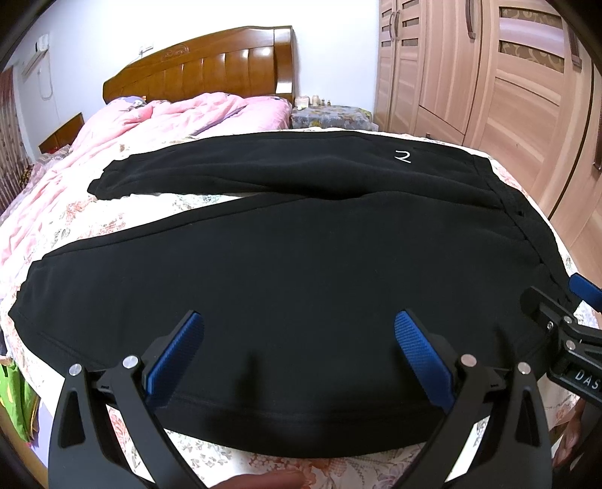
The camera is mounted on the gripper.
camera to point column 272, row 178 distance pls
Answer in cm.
27.8cm
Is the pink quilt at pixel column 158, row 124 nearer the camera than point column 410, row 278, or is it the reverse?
Point column 410, row 278
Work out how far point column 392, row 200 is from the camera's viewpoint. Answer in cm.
24.4cm
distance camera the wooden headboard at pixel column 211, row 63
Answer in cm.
117.1cm
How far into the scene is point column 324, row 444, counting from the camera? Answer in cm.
10.5cm
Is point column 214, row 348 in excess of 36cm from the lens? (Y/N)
N
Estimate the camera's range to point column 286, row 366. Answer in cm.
14.3cm
